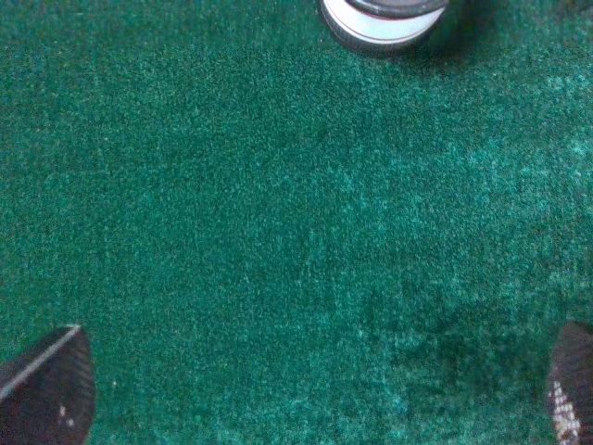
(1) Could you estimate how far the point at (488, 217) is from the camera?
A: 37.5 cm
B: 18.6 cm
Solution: A
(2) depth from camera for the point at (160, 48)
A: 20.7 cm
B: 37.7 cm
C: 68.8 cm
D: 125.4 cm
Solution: B
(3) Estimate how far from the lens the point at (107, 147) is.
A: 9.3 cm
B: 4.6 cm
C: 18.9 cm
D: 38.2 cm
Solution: D
